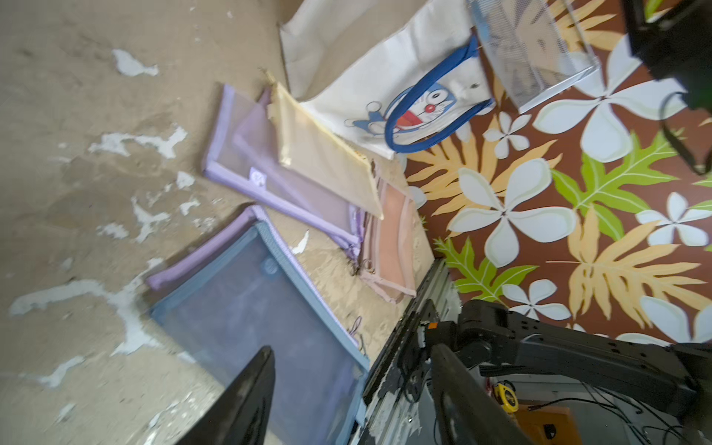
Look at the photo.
shallower of pixel 120,45 and pixel 85,363: Pixel 85,363
shallower of pixel 291,159 and pixel 539,348: Pixel 291,159
shallower of pixel 302,83 and pixel 573,264: Pixel 302,83
viewer distance to pixel 458,349: 404 mm
distance pixel 573,264 to pixel 291,159: 665 mm
line length pixel 120,45 to pixel 458,349: 530 mm
